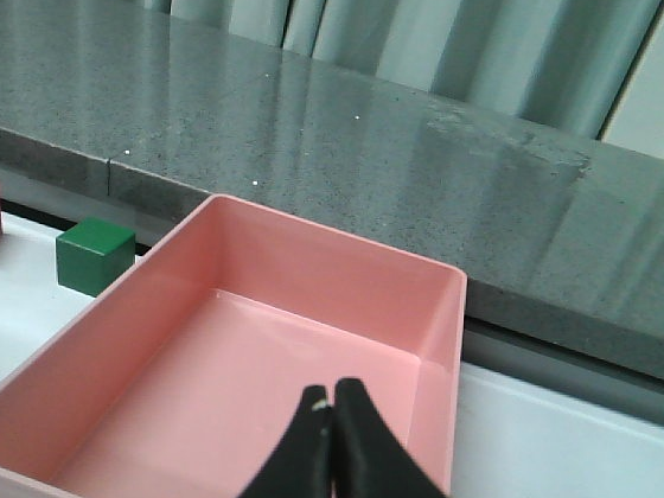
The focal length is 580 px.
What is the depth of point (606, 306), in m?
0.523
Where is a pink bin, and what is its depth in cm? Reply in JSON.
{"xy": [131, 429], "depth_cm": 40.9}
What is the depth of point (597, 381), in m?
0.540
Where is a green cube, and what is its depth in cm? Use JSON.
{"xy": [96, 250], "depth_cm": 50.1}
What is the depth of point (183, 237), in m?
0.472
